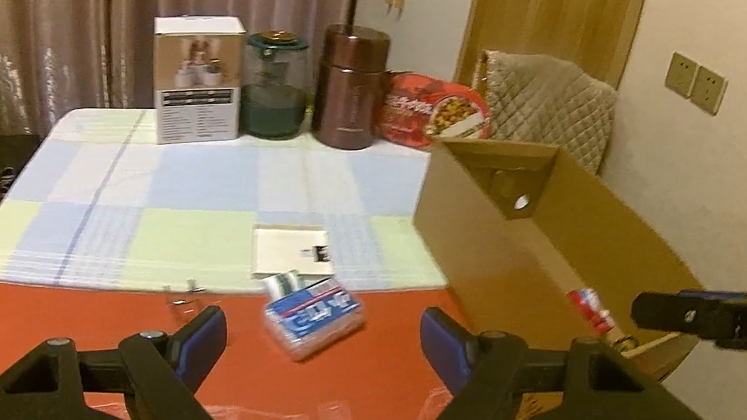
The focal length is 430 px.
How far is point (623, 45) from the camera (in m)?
0.824
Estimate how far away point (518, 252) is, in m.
0.343
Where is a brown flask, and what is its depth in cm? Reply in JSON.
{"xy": [353, 61], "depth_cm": 63.4}
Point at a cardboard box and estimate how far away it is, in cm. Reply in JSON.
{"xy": [197, 51], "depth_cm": 57.2}
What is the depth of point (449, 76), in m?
0.836
